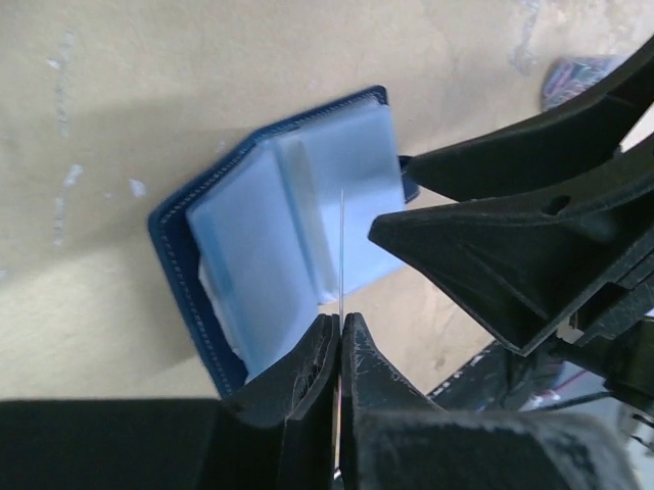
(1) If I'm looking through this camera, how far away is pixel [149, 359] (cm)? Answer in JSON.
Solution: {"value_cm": 20.1}
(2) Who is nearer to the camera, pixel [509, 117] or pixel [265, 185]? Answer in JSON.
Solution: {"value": "pixel [265, 185]"}
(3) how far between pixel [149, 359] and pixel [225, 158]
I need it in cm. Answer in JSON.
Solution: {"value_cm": 9.5}
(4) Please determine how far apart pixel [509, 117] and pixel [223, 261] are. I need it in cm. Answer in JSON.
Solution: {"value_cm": 25.3}
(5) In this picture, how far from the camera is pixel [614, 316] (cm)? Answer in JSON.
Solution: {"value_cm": 14.6}
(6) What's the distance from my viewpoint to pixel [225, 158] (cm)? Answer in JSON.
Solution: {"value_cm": 19.4}
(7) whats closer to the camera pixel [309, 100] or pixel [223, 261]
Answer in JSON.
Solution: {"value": "pixel [223, 261]"}
